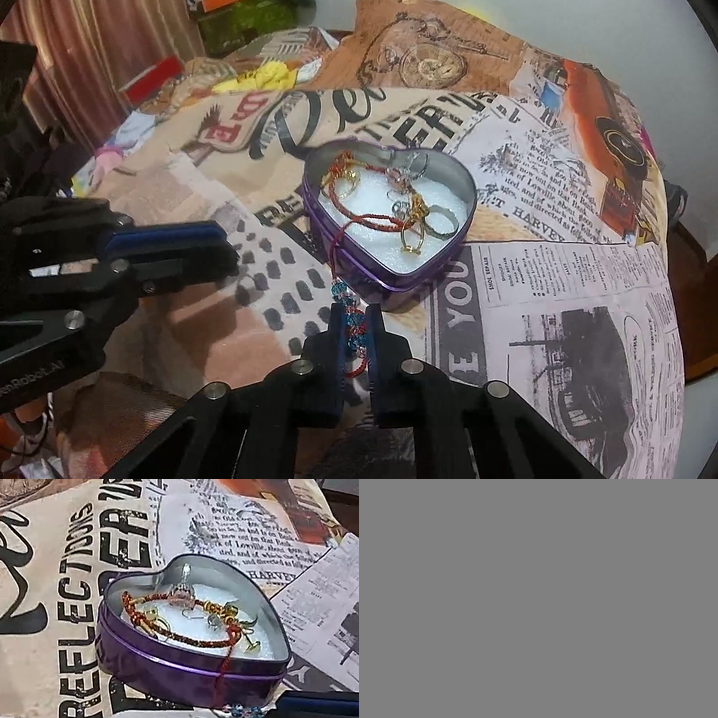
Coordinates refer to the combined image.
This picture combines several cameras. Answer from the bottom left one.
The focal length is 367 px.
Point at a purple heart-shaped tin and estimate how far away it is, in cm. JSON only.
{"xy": [184, 671], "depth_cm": 16.9}
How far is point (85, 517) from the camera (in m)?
0.288
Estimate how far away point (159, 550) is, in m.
0.286
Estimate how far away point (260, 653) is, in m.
0.184
